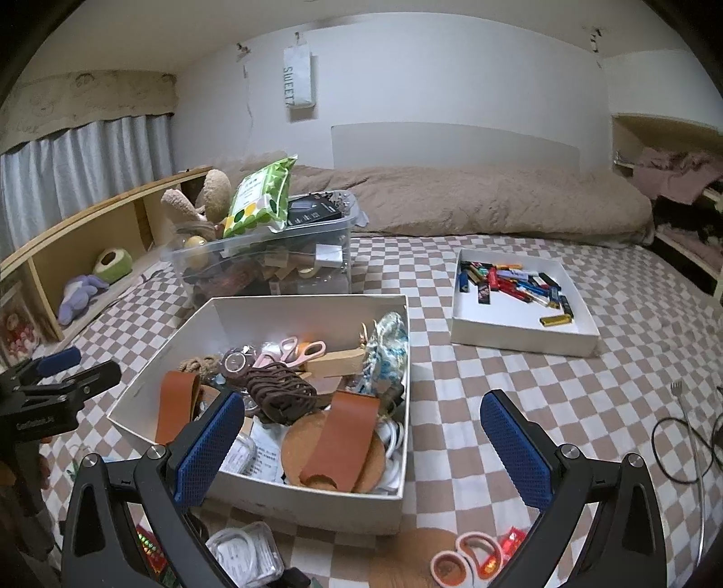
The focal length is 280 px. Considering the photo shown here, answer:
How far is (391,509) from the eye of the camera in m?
0.149

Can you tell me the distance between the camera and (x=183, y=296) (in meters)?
0.629

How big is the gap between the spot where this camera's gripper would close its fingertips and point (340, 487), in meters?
0.125

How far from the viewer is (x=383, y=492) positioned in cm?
22.9

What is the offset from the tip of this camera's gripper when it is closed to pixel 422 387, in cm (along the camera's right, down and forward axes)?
(7.8, 6.7, 23.6)

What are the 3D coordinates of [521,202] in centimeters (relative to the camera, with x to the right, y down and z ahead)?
(50.7, -35.0, 74.8)

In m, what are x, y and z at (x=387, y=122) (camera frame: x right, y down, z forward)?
(0.098, -0.771, 0.953)

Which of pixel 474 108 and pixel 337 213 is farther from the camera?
pixel 474 108

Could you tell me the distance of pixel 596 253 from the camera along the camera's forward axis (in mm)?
690

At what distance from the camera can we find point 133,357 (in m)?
0.426

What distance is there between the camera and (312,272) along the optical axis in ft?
1.553

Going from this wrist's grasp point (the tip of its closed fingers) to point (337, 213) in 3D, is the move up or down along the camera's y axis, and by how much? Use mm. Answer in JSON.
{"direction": "up", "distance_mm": 202}

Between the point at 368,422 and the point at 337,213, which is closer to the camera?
the point at 368,422

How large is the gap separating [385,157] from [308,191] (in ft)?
1.200

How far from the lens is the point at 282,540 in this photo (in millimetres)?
195

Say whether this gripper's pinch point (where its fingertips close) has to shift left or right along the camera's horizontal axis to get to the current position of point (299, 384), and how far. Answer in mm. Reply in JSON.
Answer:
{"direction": "left", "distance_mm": 67}

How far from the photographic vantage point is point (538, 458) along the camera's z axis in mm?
62

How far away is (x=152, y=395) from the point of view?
0.260 m

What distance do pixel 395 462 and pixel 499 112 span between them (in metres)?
1.282

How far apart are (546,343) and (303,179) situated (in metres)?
0.969

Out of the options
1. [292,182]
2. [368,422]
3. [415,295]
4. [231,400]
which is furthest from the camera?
[292,182]

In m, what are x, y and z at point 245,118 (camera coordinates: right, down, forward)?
(-0.548, -0.886, 0.975)

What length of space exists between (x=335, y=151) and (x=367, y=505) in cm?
121.3

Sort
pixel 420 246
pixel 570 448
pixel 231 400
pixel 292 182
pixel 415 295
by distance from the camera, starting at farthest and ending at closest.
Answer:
1. pixel 292 182
2. pixel 420 246
3. pixel 415 295
4. pixel 231 400
5. pixel 570 448

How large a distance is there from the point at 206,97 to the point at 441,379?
5.037ft

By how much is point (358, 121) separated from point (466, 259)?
2.568ft

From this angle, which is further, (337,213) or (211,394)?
(337,213)
